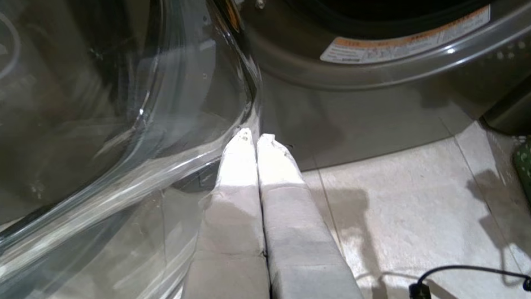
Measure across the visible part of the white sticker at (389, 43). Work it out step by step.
Physical size ≈ 25.4 cm
Opposite edges: (320, 58), (487, 22)
Size in pixels = √((487 − 320)² + (58 − 22)²) = 171 px
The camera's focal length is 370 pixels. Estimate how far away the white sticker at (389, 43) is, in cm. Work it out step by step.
Distance = focal length × physical size ÷ size in pixels = 370 × 25.4 ÷ 171 = 55.0 cm
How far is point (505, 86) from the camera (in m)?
0.68
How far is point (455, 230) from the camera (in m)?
0.77
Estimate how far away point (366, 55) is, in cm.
53.8
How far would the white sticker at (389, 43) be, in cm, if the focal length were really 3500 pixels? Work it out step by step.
Distance = focal length × physical size ÷ size in pixels = 3500 × 25.4 ÷ 171 = 519.9 cm
